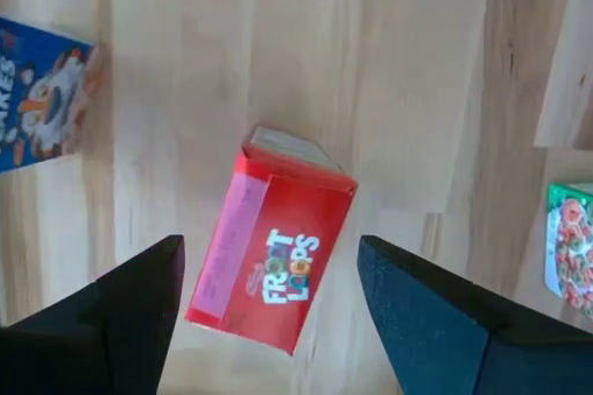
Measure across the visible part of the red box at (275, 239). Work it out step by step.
True span ≈ 4.0 cm
Edge pixels: (218, 221), (329, 257)
Span in pixels = sqrt((329 - 218)^2 + (257 - 221)^2) = 117 px
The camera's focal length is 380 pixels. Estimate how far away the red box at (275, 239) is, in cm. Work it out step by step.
Distance = focal length * true span / span in pixels = 380 * 4.0 / 117 = 13.0 cm
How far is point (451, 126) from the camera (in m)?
0.234
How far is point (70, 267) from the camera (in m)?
0.277
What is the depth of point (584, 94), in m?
0.224
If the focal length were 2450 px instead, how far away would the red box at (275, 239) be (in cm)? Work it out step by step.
Distance = focal length * true span / span in pixels = 2450 * 4.0 / 117 = 83.8 cm
